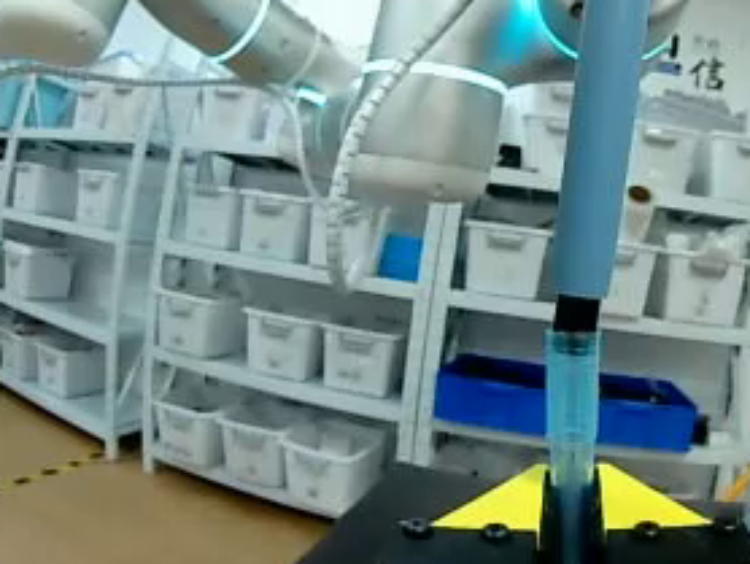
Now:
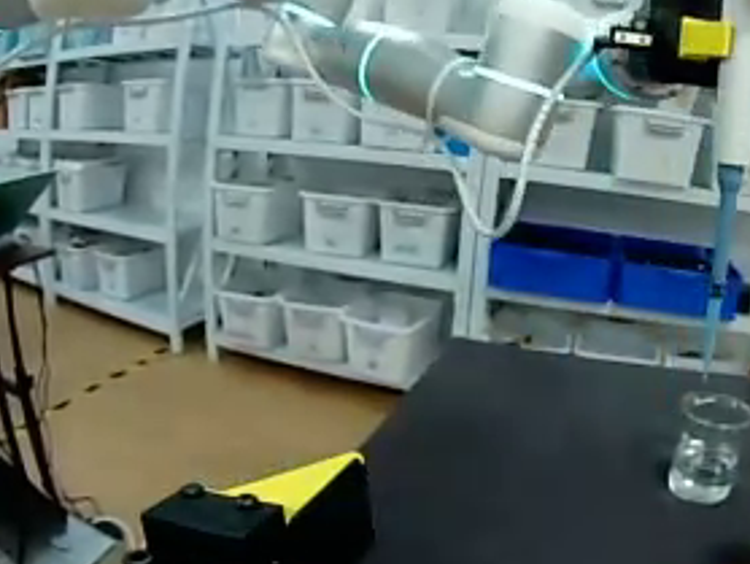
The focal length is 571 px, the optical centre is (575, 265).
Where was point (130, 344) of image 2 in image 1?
[65, 444]
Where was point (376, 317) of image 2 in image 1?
[317, 443]
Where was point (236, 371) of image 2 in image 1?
[169, 486]
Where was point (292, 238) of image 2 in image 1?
[235, 355]
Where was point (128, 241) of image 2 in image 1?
[70, 337]
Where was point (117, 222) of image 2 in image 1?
[61, 316]
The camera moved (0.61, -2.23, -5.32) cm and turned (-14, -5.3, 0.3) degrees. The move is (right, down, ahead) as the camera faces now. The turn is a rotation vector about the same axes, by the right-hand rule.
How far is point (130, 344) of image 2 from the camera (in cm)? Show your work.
Same point in image 1: (65, 444)
Lens distortion: too large to triangulate
Estimated depth ≈ 203.6 cm
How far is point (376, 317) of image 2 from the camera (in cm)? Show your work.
Same point in image 1: (317, 443)
Lens distortion: too large to triangulate
Estimated depth ≈ 211.5 cm
